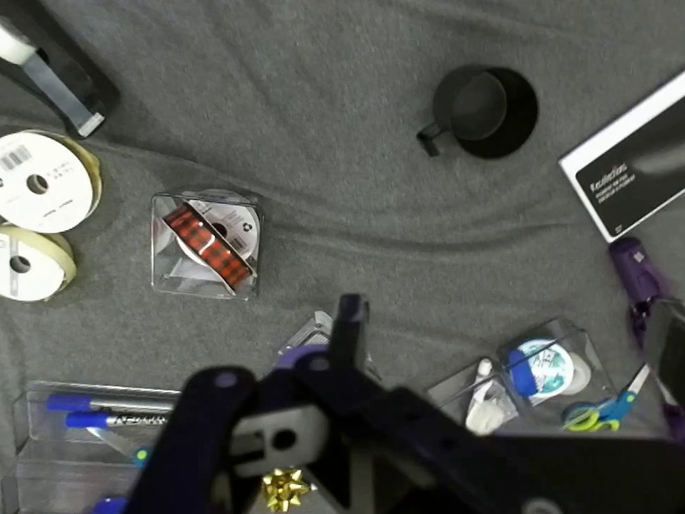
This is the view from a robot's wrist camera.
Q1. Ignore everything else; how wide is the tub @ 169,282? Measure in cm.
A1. 11.6 cm

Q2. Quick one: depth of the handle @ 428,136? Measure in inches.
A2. 21.2 in

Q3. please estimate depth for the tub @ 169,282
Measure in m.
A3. 0.584 m

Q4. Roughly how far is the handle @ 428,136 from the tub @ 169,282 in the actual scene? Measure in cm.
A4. 32.9 cm

